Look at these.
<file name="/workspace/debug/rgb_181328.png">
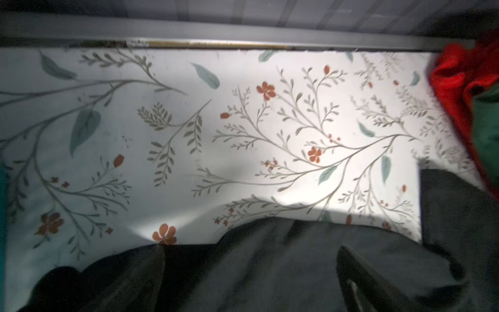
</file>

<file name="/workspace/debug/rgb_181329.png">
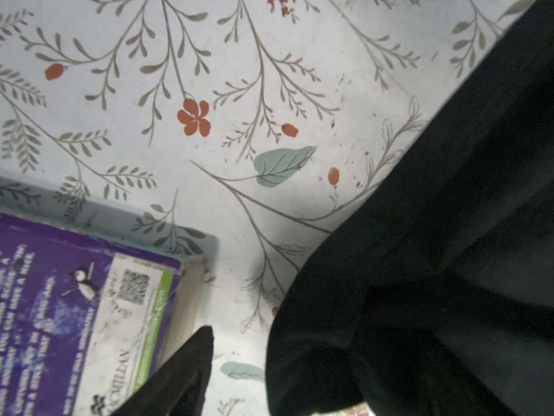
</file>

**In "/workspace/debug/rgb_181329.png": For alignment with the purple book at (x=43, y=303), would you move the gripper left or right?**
left

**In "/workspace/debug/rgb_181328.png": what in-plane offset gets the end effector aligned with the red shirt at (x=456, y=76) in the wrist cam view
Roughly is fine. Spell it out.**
right by twenty-six centimetres / up by seven centimetres

